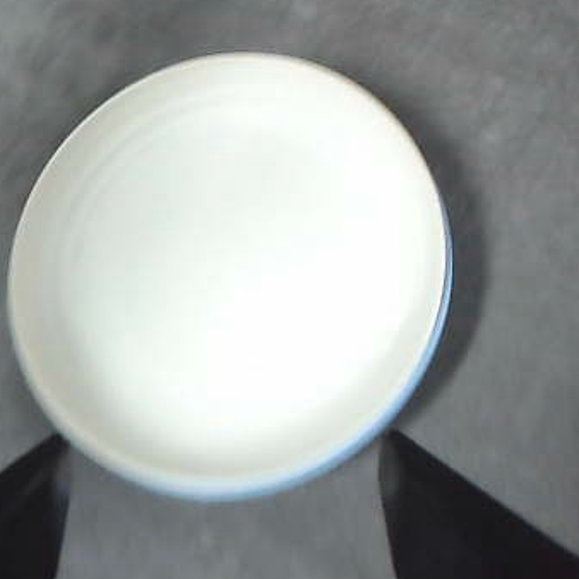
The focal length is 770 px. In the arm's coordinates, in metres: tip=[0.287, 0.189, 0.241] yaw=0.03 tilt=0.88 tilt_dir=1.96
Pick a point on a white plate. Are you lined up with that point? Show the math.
White plate: pixel (232, 257)
Where the gripper would land if it went straight down: (428, 563)
Offset right in the picture: about -0.074 m
Offset up in the picture: about 0.136 m
Picture right, in the arm's axes = (cos(yaw), sin(yaw)) = (cos(0.03), sin(0.03)) = (1.000, 0.030)
Picture up, in the arm's axes = (-sin(yaw), cos(yaw)) = (-0.030, 1.000)
Move = offset right * picture right + offset up * picture up = -0.074 * (1.000, 0.030) + 0.136 * (-0.030, 1.000) = (-0.078, 0.134) m
New position = tip + move = (0.287, 0.189) + (-0.078, 0.134) = (0.209, 0.323) m
Distance to move = sqrt((-0.078)^2 + 0.134^2) = 0.155 m
Lined up (within 0.02 m)? 0.155 >= 0.02, so no
